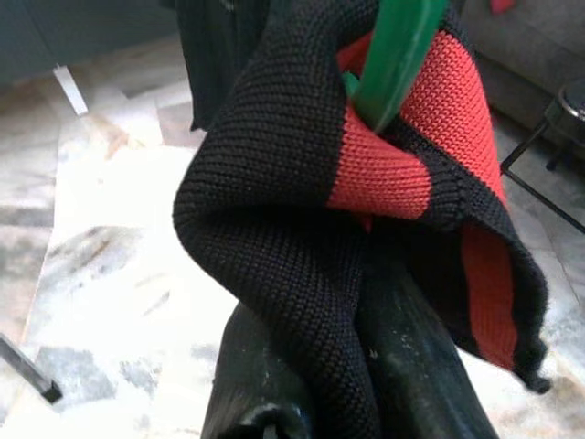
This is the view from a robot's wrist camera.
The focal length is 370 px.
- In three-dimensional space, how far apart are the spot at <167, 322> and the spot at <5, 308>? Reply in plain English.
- Straight-line distance, the spot at <167, 322> to the spot at <5, 308>: 13.6 in.
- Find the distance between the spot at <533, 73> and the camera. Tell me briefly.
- The spot at <533, 73> is at a depth of 37.7 in.
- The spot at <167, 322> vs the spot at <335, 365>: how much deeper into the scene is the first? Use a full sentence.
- Taking the spot at <335, 365> as the reference, the spot at <167, 322> is farther away by 28.2 in.
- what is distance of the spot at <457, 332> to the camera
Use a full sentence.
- The camera is separated from the spot at <457, 332> by 3.3 in.
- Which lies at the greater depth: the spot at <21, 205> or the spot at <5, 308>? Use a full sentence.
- For the spot at <21, 205> versus the spot at <5, 308>, the deeper object is the spot at <21, 205>.
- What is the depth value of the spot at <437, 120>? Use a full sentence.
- From the lens, the spot at <437, 120> is about 2.5 in away.
